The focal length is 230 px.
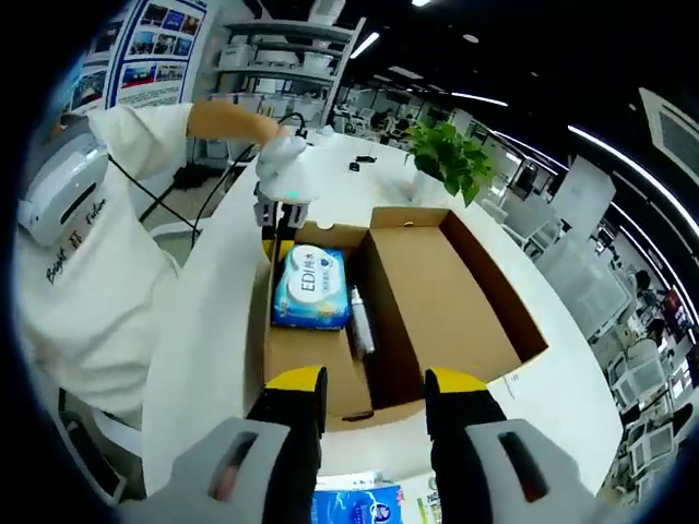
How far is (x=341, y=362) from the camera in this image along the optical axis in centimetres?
29.3

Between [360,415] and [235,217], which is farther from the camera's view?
[235,217]

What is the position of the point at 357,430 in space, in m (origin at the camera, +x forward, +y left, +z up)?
(0.227, 0.013, -0.199)

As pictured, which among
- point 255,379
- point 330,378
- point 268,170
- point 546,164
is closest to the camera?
point 268,170

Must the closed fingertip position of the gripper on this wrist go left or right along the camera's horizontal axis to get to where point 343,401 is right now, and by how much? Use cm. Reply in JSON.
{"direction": "left", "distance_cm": 4.2}

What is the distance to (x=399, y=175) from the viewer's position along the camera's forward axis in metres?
1.093

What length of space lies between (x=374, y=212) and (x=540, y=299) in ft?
2.187

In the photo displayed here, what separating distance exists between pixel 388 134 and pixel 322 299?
5.661 meters

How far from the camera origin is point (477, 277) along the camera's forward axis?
33.5 cm

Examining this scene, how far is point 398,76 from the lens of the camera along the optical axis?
404.8cm

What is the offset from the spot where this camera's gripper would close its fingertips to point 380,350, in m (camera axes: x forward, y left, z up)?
(0.172, -0.006, -0.060)

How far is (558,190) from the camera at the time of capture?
3500 mm

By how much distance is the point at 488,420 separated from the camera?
0.062 m

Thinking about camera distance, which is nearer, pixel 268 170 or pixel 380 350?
pixel 268 170

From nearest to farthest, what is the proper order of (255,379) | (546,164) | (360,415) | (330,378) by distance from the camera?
(360,415)
(255,379)
(330,378)
(546,164)

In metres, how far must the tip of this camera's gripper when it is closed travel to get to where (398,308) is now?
0.153

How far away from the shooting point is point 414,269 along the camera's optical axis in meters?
0.333

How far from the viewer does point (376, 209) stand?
0.380 meters

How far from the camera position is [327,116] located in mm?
1913

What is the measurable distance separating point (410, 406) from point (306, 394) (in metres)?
0.145

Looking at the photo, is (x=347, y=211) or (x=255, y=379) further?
(x=347, y=211)

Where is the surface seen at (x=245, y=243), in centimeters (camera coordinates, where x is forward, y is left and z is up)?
(40.3, 24.0, 4.3)

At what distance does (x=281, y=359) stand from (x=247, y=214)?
14.09 inches

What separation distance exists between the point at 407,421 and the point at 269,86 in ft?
14.597

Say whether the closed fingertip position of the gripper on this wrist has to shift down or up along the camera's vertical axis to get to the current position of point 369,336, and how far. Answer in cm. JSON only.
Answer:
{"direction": "down", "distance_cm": 4.0}

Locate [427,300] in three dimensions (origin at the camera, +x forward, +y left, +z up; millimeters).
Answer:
(291, -77, -45)

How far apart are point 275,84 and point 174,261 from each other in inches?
161.71
